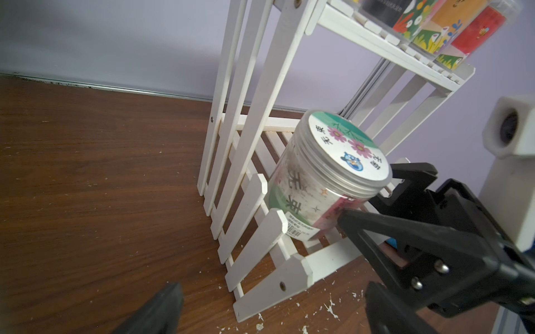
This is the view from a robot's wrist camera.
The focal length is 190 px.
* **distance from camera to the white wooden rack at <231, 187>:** 20.4 cm
